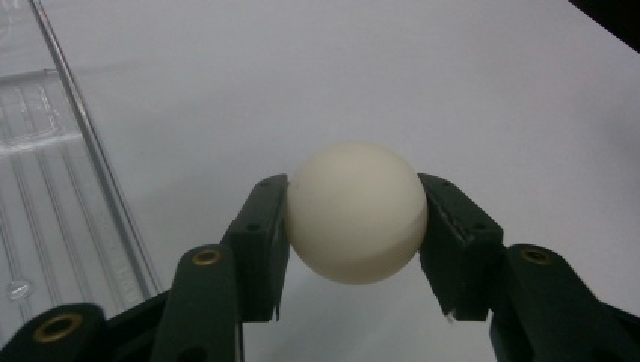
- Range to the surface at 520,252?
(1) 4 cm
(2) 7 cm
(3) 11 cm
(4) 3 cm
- 2
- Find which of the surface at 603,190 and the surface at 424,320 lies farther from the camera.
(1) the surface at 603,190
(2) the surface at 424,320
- 1
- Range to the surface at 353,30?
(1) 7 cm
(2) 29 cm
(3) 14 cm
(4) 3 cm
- 2
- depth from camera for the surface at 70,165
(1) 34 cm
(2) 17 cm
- 2
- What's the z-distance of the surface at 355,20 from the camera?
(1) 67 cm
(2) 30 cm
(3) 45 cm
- 2
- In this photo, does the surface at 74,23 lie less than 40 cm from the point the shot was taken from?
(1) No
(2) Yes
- 2
